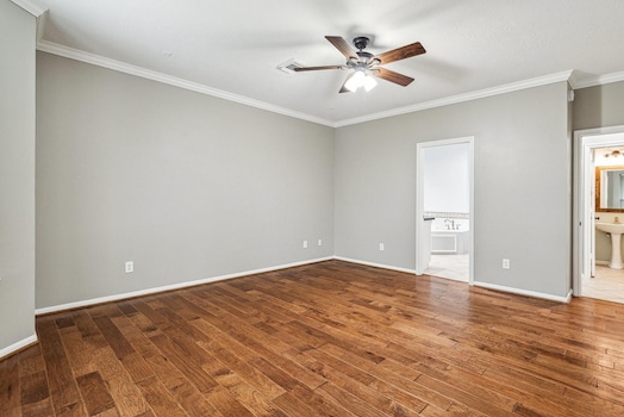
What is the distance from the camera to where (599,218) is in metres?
5.51

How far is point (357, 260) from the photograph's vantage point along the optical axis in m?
5.88

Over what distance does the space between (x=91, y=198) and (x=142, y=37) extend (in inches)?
69.1

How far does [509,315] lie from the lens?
3187 millimetres

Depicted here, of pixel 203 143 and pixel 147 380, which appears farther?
pixel 203 143

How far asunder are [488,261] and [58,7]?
521 cm

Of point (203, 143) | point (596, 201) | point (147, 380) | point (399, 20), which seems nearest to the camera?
point (147, 380)

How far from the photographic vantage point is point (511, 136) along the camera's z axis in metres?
3.97

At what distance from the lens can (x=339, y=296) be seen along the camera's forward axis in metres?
3.94

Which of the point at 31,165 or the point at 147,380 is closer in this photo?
the point at 147,380

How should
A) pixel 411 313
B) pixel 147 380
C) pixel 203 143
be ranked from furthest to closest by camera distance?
pixel 203 143 → pixel 411 313 → pixel 147 380

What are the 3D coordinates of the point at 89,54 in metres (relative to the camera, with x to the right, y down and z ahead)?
(-2.30, -1.61, 3.53)

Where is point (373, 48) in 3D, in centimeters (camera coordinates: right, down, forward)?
(62, -157, 310)

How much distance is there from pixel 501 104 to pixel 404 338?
3331 mm

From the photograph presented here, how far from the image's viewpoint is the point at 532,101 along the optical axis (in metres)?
3.77

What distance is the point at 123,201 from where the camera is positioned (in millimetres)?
3838

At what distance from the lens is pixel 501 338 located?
2.64 metres

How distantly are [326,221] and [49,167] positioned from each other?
4.07 m

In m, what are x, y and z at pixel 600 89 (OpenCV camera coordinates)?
(3.49, -1.43, 3.58)

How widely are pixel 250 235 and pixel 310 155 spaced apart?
186 centimetres

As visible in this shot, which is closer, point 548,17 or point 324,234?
point 548,17

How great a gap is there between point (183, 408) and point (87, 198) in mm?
2690

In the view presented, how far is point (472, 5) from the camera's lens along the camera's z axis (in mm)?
2365
